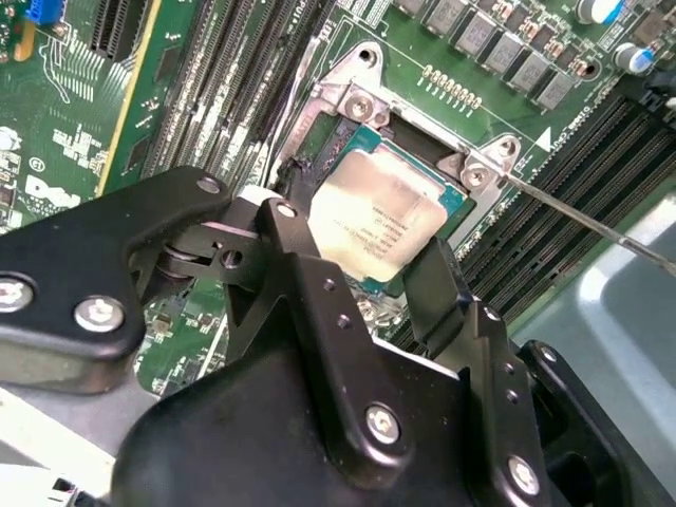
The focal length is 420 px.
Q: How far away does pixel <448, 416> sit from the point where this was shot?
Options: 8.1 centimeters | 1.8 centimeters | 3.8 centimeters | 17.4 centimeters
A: 8.1 centimeters
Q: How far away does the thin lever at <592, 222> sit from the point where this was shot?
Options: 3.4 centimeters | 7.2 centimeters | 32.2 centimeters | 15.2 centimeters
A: 15.2 centimeters
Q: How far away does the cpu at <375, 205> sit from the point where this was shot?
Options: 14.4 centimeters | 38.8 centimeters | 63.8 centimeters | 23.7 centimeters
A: 14.4 centimeters
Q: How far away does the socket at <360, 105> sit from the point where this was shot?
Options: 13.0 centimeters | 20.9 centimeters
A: 13.0 centimeters
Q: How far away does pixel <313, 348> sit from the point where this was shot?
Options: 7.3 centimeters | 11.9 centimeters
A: 7.3 centimeters
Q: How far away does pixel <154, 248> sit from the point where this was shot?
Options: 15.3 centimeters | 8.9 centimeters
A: 8.9 centimeters
